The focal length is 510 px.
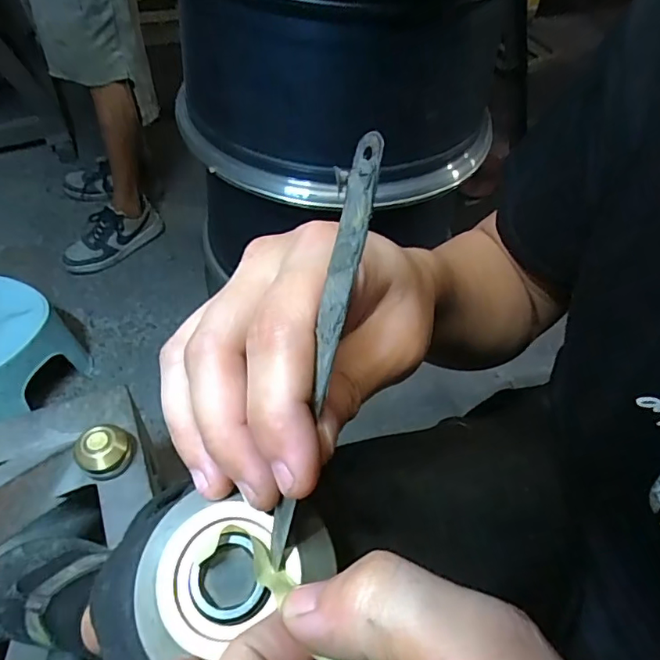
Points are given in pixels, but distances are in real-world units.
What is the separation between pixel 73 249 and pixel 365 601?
1221mm

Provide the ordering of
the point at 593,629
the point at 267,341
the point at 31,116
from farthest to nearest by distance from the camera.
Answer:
the point at 31,116 > the point at 593,629 > the point at 267,341

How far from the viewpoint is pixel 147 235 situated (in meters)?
1.232

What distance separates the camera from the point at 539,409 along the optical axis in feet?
1.433

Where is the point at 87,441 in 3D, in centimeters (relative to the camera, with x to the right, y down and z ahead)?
(-29.3, 13.5, 61.1)

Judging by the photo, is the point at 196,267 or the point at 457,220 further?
the point at 457,220

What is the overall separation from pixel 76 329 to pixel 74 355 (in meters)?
0.101

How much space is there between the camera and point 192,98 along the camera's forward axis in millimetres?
672

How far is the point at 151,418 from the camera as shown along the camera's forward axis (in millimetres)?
989

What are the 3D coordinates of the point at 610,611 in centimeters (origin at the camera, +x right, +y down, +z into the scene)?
(17.9, 18.0, 32.2)

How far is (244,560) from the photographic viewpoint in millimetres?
156

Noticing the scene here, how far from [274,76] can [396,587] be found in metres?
0.613

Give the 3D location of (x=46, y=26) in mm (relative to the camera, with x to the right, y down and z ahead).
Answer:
(-504, -540, 899)

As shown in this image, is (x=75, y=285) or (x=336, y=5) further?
(x=75, y=285)

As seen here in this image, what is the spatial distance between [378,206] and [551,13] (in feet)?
6.555

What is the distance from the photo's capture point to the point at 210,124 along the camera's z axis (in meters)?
0.683

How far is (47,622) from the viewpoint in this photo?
19.93 inches

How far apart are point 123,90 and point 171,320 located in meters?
0.473

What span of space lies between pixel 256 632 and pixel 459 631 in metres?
0.052

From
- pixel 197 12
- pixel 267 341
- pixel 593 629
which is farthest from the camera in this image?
pixel 197 12

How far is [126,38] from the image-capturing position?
0.948 meters

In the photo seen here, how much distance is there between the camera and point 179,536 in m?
0.158
